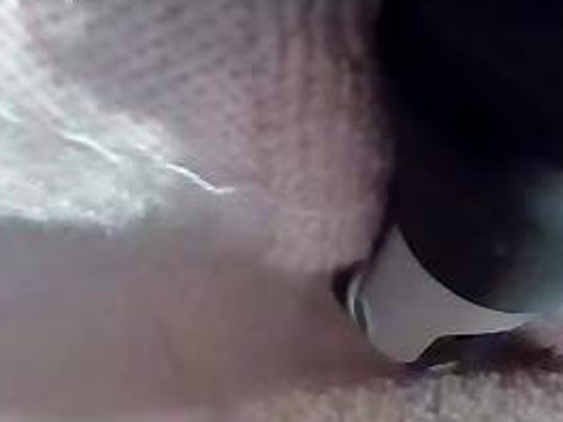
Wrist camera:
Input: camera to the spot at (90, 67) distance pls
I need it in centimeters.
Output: approx. 9.5 centimeters
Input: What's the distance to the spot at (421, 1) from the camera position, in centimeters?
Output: approx. 6.7 centimeters
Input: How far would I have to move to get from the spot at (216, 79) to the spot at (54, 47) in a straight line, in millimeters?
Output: approx. 22 millimeters
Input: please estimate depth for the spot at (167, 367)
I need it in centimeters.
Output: approx. 14.8 centimeters
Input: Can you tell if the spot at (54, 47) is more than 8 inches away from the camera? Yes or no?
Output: no
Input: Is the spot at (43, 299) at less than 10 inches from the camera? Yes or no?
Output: yes
